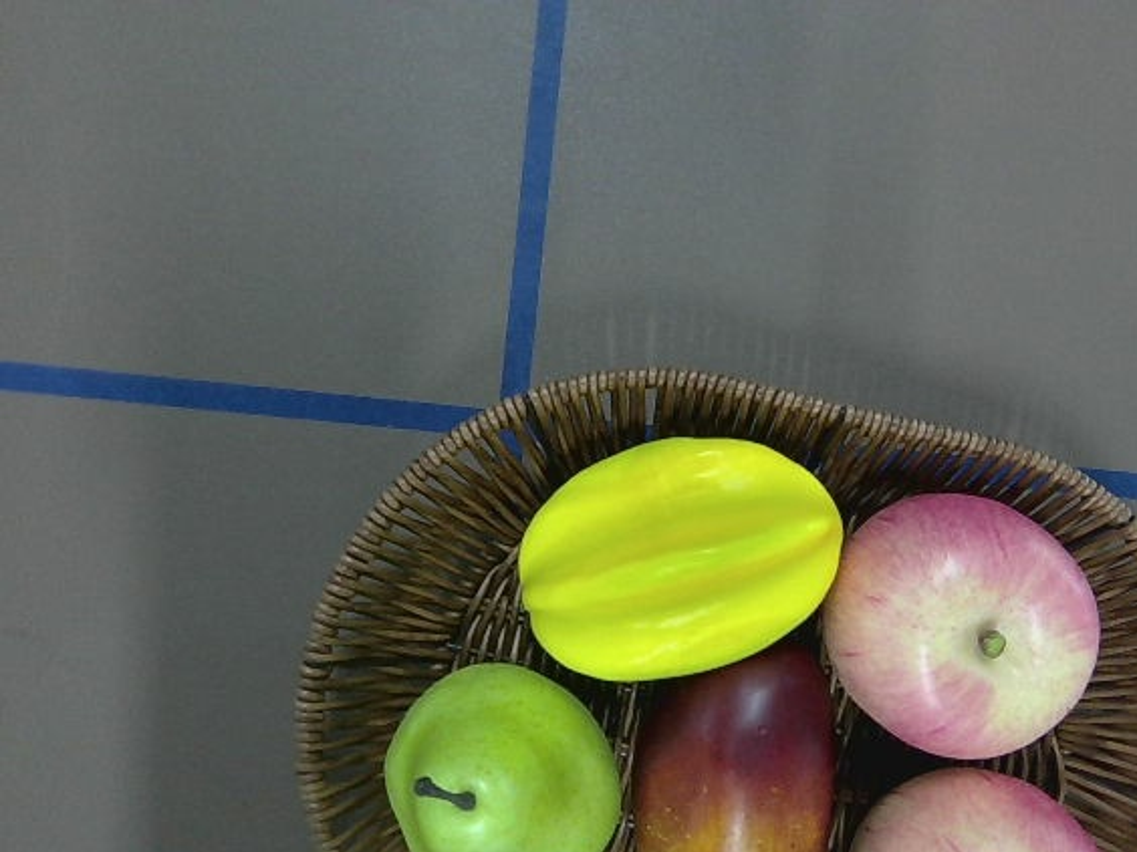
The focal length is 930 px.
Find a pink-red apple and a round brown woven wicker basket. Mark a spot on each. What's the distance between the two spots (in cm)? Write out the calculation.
Pink-red apple: pixel (960, 609), depth ≈ 27.4 cm
Round brown woven wicker basket: pixel (418, 603), depth ≈ 31.5 cm
Gap across the image ≈ 17.0 cm
Depth gap = 31.5 - 27.4 = 4.1 cm
Distance = sqrt(gap across the image^2 + depth gap^2) = sqrt(17.0^2 + 4.1^2) = 17.5 cm
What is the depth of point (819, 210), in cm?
34.3
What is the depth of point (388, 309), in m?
0.332
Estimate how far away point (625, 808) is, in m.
0.316
